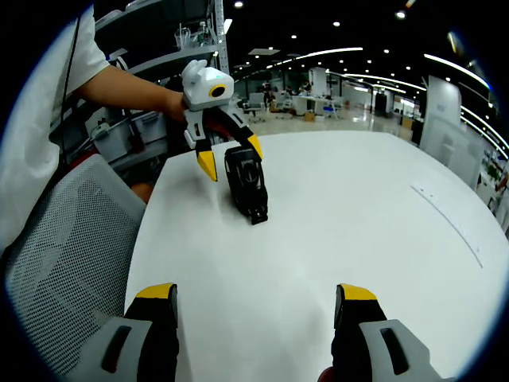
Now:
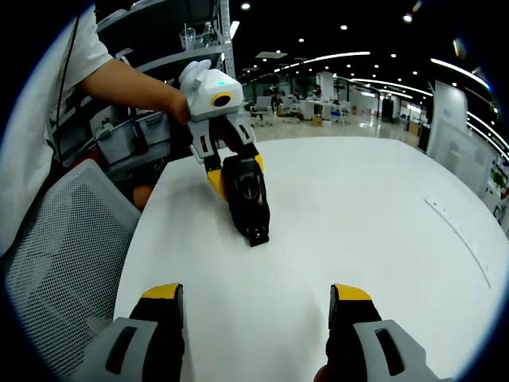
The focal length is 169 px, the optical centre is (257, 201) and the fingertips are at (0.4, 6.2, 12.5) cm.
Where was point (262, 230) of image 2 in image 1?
[262, 210]
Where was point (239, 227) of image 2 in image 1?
[241, 208]
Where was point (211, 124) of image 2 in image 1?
[204, 115]
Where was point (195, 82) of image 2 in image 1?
[195, 76]
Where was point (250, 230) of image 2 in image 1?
[251, 210]
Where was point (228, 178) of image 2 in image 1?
[231, 166]
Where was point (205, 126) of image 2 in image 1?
[199, 117]
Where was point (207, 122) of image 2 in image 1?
[201, 113]
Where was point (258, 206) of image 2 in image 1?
[257, 189]
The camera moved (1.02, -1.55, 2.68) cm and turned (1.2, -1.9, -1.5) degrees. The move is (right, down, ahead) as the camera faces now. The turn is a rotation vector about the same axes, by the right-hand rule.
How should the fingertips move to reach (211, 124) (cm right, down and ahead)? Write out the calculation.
In image 1: (204, 115)
Lens distortion: too large to triangulate
Depth ~ 24.4 cm
Right of the camera ~ -7.4 cm
Down from the camera ~ -12.4 cm
Offset = (right, down, depth) - fingertips = (-7.4, -12.4, 24.4) - (0.4, 6.2, 12.5) = (-7.8, -18.6, 11.9) cm
Between the fingers? no
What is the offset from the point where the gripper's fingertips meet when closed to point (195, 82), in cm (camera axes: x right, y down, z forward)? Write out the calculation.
In image 1: (195, 76)
Lens distortion: too large to triangulate
Depth ~ 17.1 cm
Right of the camera ~ -8.2 cm
Down from the camera ~ -15.8 cm
Offset = (right, down, depth) - fingertips = (-8.2, -15.8, 17.1) - (0.4, 6.2, 12.5) = (-8.6, -22.0, 4.6) cm
Between the fingers? no
